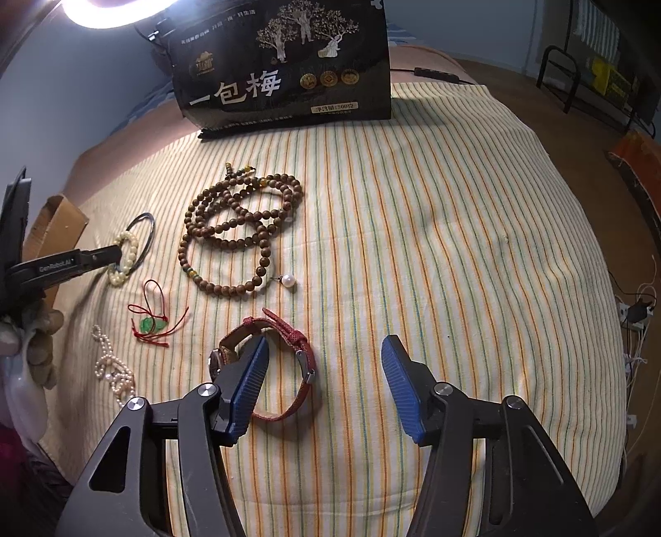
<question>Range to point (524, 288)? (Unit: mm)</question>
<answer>About 135 millimetres from the camera.</answer>
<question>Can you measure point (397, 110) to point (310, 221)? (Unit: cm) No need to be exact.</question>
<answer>Estimated: 17 centimetres.</answer>
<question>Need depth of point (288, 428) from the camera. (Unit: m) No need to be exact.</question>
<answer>It's about 0.12 metres away.</answer>
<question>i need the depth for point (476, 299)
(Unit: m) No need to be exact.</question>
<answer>It's 0.14 metres away.</answer>
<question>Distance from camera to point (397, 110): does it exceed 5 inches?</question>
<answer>yes</answer>
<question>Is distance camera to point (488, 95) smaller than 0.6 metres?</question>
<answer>yes</answer>
